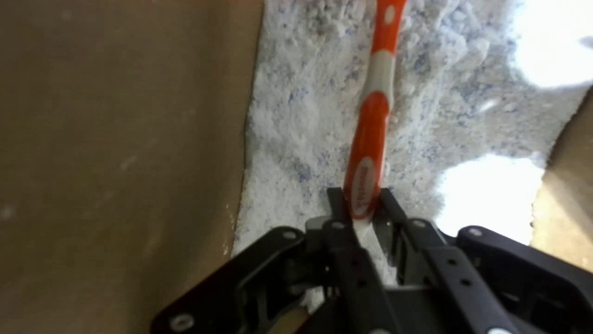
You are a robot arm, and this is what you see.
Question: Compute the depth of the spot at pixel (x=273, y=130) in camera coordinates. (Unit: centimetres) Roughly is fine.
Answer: approximately 18 cm

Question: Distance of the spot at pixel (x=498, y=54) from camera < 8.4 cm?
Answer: no

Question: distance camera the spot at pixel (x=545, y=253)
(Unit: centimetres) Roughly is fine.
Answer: approximately 11 cm

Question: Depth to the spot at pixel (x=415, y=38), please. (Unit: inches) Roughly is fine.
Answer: approximately 6 in

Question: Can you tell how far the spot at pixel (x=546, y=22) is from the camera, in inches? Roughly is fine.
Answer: approximately 6 in

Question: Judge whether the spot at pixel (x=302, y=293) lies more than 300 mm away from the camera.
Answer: no

